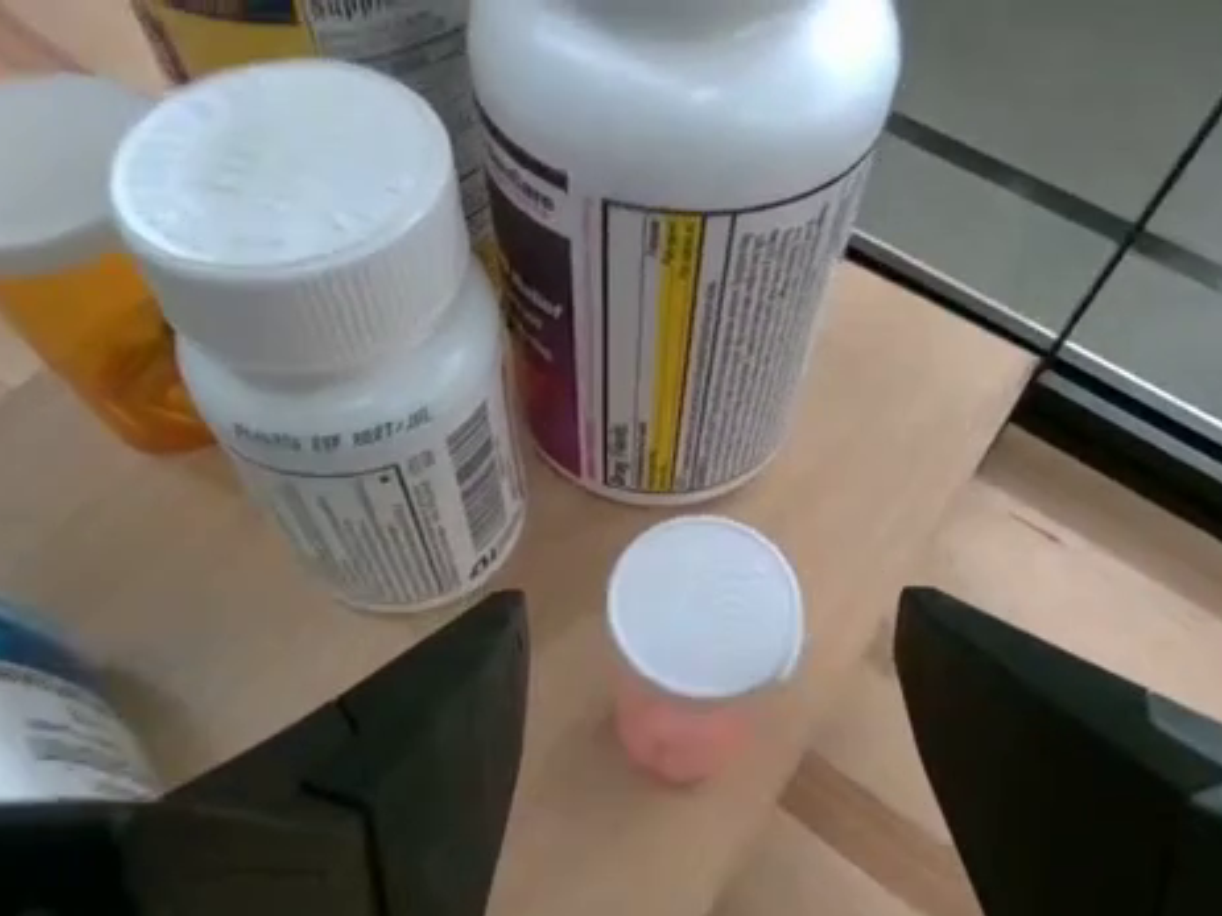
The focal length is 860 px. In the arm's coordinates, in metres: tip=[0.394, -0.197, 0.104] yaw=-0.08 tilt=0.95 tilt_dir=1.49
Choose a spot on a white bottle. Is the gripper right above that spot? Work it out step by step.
White bottle: pixel (286, 186)
Spot straight below the gripper: (724, 638)
Offset right in the picture ≈ -0.057 m
Offset up in the picture ≈ 0.045 m
Picture right, in the arm's axes = (cos(yaw), sin(yaw)) = (cos(-0.08), sin(-0.08)) = (0.997, -0.080)
Picture up, in the arm's axes = (-sin(yaw), cos(yaw)) = (0.080, 0.997)
Move = offset right * picture right + offset up * picture up = -0.057 * (0.997, -0.080) + 0.045 * (0.080, 0.997) = (-0.053, 0.049) m
Goal = tip + move = (0.394, -0.197) + (-0.053, 0.049) = (0.341, -0.148) m
Length of the move = sqrt((-0.053)^2 + 0.049^2) = 0.072 m
Lined up (within 0.02 m)? 0.072 >= 0.02, so no
